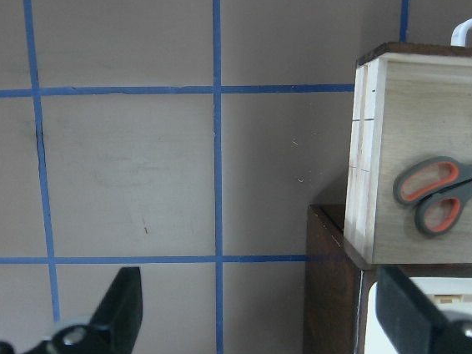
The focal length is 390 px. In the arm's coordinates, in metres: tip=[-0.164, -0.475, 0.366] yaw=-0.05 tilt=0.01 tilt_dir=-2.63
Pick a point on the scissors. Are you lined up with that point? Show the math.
Scissors: pixel (437, 199)
Going straight down, the gripper lands at: (237, 174)
Gap right in the image: about 0.207 m
Gap up in the image: about -0.010 m
Image right, in the arm's axes = (cos(yaw), sin(yaw)) = (cos(-0.05), sin(-0.05)) = (0.999, -0.050)
Image up, in the arm's axes = (-sin(yaw), cos(yaw)) = (0.050, 0.999)
Move = gap right * image right + gap up * image up = 0.207 * (0.999, -0.050) + (-0.010) * (0.050, 0.999) = (0.206, -0.020) m
Target = tip + move = (-0.164, -0.475) + (0.206, -0.020) = (0.042, -0.495) m
Distance to move = sqrt(0.206^2 + (-0.020)^2) = 0.207 m
Lined up (within 0.02 m)? 0.207 >= 0.02, so no
